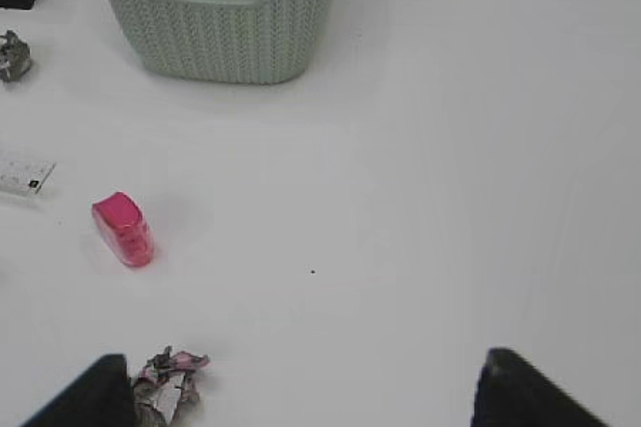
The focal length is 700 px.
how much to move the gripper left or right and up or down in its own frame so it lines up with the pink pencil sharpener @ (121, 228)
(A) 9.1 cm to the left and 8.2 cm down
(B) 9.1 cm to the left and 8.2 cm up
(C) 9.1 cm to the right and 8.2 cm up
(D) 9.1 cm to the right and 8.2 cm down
(A)
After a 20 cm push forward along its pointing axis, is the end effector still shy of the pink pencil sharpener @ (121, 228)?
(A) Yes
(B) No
(A)
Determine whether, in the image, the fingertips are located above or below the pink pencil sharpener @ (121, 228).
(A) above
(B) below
(B)
